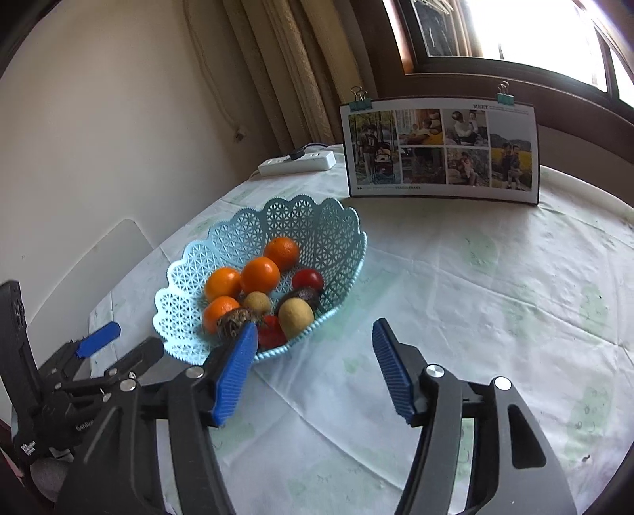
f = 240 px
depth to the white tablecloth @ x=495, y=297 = 169 millimetres
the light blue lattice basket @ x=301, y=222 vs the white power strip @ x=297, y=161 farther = the white power strip
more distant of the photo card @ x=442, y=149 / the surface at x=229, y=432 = the photo card @ x=442, y=149
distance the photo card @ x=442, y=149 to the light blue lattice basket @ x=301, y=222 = 213 millimetres
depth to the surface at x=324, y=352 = 186 millimetres
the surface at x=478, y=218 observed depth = 247 millimetres
